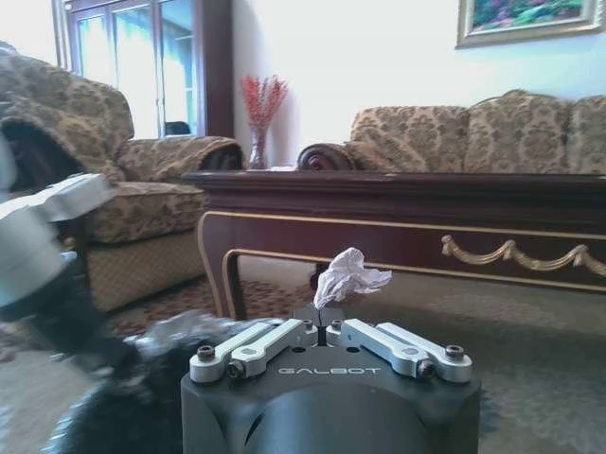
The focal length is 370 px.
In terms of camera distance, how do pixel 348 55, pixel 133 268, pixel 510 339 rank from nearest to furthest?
pixel 510 339, pixel 133 268, pixel 348 55

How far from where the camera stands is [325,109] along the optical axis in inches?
113.86

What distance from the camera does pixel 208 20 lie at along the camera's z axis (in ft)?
9.241

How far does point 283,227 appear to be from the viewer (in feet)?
2.843

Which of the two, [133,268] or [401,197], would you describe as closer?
[401,197]

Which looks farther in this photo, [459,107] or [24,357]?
[459,107]

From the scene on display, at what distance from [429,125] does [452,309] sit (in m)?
1.359

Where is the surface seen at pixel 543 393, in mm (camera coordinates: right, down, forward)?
(568, 381, 848)

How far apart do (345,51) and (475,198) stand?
96.33 inches

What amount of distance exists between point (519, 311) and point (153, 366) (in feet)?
4.618

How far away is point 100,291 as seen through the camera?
3.849 feet

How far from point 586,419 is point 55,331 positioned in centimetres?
97.0

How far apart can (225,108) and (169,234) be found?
1.963 metres

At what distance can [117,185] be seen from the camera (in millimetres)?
1234

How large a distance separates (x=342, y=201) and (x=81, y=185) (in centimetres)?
56.5

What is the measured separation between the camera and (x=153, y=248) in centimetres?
136.6

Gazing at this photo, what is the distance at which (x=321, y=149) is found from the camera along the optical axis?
6.569 feet

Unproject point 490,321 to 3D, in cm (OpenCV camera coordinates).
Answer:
(66.5, 31.7, 127.1)

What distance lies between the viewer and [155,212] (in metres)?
1.278

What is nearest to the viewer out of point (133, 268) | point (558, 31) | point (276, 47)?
point (133, 268)

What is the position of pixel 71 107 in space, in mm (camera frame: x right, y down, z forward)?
(-1005, -542, 1629)

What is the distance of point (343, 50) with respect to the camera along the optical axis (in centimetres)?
277.4

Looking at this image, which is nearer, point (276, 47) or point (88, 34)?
point (276, 47)
